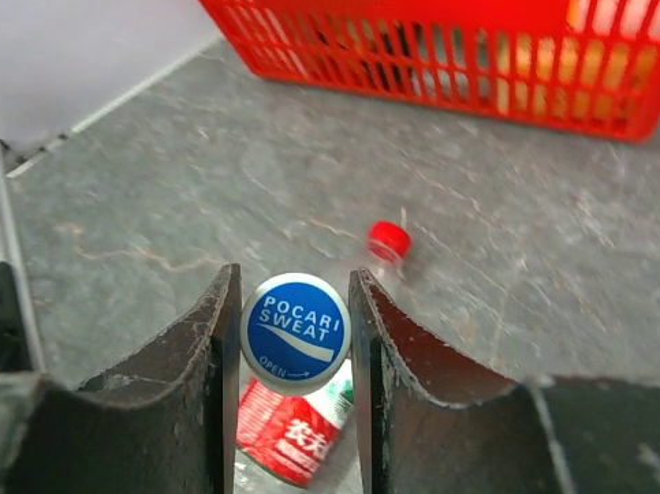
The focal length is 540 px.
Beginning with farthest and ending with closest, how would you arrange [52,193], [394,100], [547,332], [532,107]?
[52,193] > [394,100] > [532,107] > [547,332]

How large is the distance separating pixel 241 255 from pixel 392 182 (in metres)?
0.145

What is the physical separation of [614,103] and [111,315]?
434 millimetres

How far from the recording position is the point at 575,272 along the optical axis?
38.0 cm

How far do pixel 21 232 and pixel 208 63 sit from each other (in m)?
0.280

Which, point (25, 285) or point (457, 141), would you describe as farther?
point (25, 285)

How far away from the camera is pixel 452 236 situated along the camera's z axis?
418mm

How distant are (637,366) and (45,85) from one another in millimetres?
676

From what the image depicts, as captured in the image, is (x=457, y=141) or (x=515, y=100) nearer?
(x=515, y=100)

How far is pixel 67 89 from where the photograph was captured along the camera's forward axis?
2.143ft

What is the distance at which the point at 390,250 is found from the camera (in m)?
0.382

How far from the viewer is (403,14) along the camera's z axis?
38.2 centimetres

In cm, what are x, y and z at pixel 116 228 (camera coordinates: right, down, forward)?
(-21.1, -1.8, 52.0)

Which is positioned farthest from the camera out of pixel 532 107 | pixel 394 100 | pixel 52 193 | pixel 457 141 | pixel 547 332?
pixel 52 193

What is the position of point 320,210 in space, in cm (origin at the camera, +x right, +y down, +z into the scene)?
(-0.9, -3.2, 46.4)

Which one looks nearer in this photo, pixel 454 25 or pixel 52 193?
pixel 454 25

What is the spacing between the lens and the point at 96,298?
483mm

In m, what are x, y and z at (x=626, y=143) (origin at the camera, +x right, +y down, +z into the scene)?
(0.228, -0.080, 0.416)

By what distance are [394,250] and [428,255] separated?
0.045 m

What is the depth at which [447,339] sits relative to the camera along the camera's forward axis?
15.02 inches

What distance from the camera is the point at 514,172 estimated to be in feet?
1.413

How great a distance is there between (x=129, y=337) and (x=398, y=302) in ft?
0.755

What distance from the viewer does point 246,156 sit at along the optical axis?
519mm
